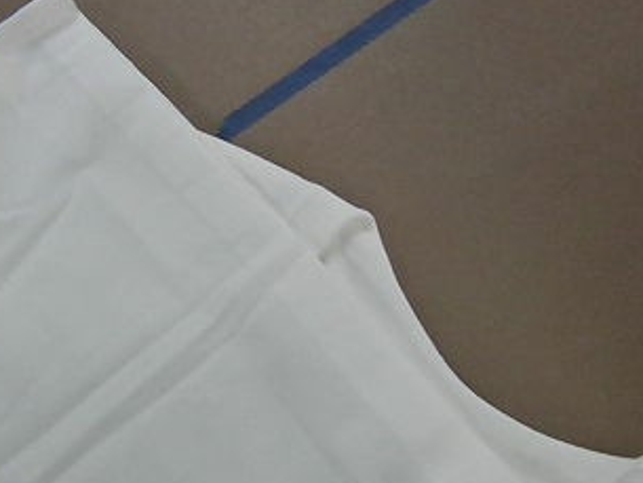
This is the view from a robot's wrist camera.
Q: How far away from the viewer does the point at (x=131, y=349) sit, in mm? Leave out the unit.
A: 379
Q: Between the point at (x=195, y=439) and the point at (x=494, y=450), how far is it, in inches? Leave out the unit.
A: 4.4
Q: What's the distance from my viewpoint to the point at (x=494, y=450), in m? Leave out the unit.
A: 0.347
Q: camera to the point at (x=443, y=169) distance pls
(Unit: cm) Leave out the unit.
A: 39.0
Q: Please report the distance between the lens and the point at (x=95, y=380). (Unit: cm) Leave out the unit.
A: 37.7
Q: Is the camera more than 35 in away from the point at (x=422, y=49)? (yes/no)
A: No
